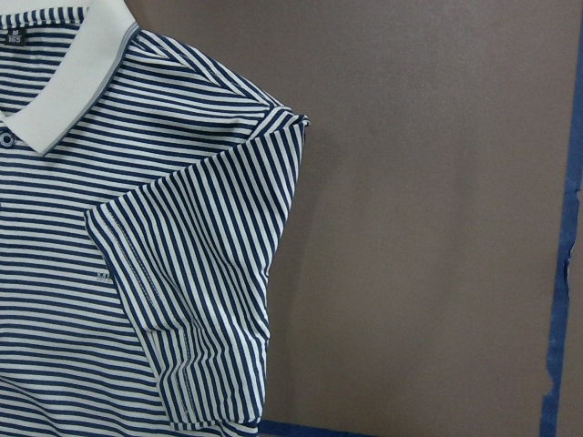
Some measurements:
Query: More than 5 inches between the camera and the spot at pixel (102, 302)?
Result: Yes.
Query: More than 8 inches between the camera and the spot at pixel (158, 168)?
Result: Yes.
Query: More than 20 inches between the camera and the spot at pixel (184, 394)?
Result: No.
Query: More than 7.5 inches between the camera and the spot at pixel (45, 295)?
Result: Yes.
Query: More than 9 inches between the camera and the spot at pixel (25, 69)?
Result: Yes.
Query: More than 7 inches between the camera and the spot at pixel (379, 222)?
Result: Yes.
